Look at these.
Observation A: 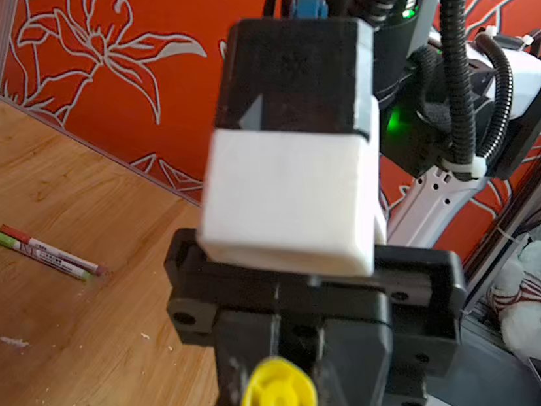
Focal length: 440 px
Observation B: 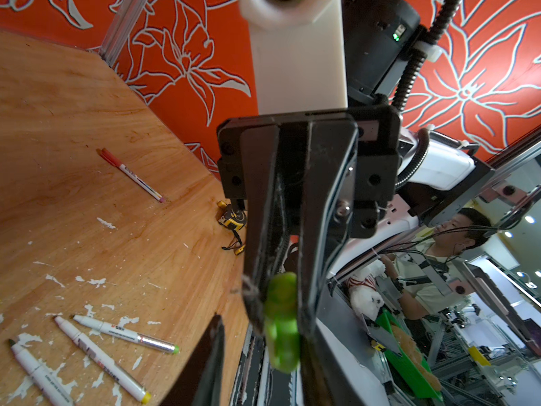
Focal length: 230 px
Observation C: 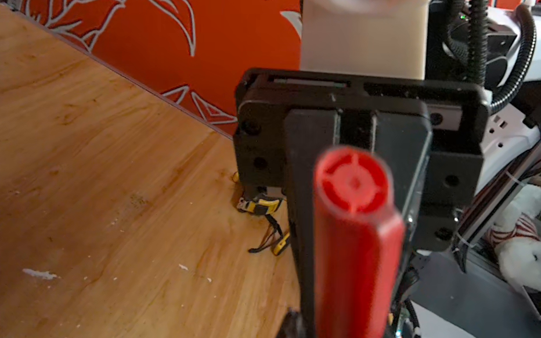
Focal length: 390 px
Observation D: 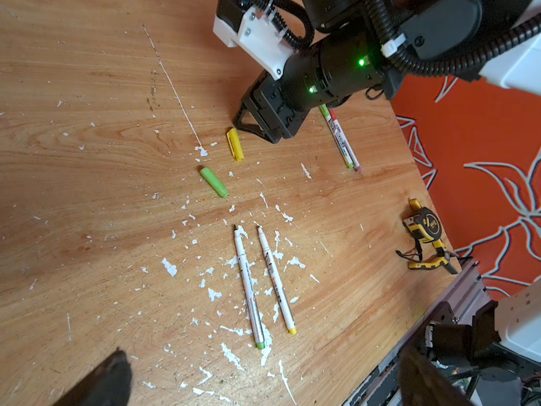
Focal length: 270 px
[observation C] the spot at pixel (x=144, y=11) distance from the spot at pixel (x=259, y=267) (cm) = 51.6
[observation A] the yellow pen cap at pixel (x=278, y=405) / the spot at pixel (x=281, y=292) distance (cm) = 6.0
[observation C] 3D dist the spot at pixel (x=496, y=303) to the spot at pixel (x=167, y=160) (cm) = 66.0
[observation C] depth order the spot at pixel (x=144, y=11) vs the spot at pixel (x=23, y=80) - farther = spot at pixel (x=144, y=11)
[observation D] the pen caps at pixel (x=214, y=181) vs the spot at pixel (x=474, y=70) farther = pen caps at pixel (x=214, y=181)
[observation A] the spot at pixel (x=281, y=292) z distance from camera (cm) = 14.4
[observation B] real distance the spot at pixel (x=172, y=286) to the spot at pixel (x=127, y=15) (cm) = 73.2
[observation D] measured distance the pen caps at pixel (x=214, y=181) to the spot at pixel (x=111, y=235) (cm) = 12.5
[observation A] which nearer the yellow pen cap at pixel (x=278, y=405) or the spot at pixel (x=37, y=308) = yellow pen cap at pixel (x=278, y=405)
